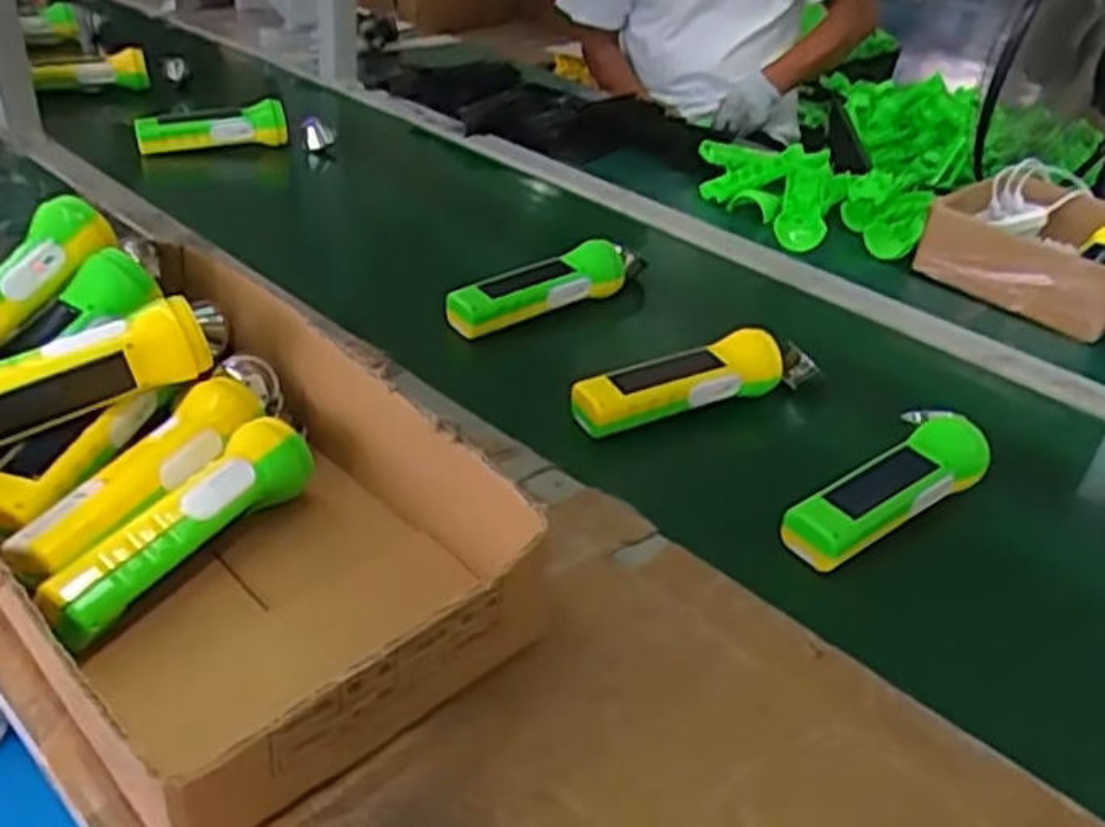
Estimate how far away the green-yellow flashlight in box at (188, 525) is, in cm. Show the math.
Endpoints: (47, 621), (302, 437)
True size: about 17.2 cm
Size in the image = sqrt((302 - 47)^2 + (621 - 437)^2) = 314 px
Focal length: about 940 px
Depth = focal length * true size / size in the image = 940 * 17.2 / 314 = 51.5 cm
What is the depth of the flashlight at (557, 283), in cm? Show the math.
Endpoints: (448, 324), (636, 254)
True size: about 17.8 cm
Size in the image = sqrt((636 - 448)^2 + (324 - 254)^2) = 201 px
Depth = focal length * true size / size in the image = 940 * 17.8 / 201 = 83.2 cm
